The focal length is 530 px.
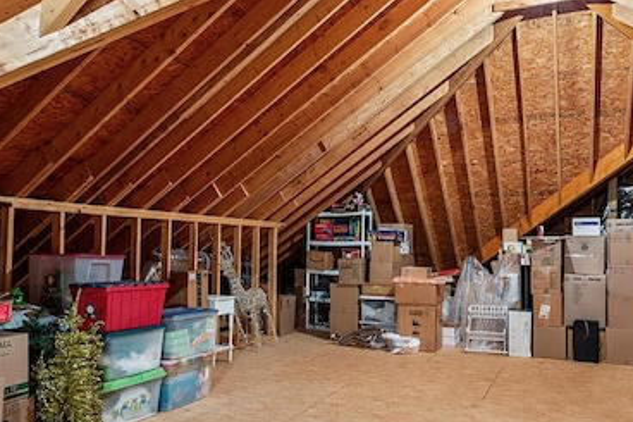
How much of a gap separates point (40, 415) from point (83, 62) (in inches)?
73.7

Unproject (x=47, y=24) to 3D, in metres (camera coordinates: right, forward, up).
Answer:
(-1.01, 2.20, 0.70)

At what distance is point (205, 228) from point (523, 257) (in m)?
3.82

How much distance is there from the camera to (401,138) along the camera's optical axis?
6518 millimetres

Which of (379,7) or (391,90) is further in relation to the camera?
(391,90)

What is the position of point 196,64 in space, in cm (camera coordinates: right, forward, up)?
(-74, 358, 93)

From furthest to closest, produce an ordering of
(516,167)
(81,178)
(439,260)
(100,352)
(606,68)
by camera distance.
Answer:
1. (439,260)
2. (516,167)
3. (606,68)
4. (81,178)
5. (100,352)

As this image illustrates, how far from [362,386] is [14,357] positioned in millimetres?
2614

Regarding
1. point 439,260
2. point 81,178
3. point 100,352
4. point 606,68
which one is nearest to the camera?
point 100,352

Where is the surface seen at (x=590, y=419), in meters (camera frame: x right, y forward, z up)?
(1.90, 3.42, -1.44)

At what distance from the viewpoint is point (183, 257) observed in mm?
6523

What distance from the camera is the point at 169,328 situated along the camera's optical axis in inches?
156

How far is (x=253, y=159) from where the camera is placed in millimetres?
5255

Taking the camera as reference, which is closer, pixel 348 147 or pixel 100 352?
pixel 100 352

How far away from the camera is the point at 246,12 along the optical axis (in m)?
3.32

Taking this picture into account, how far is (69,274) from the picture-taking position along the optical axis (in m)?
4.03

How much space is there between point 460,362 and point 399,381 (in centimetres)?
110

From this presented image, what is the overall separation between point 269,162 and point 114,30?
10.6 feet

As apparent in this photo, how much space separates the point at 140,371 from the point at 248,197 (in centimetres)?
259

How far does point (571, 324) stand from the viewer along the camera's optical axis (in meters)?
5.56

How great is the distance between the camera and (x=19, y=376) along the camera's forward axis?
2755 mm

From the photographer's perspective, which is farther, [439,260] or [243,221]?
[439,260]

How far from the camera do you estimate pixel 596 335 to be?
5.38m
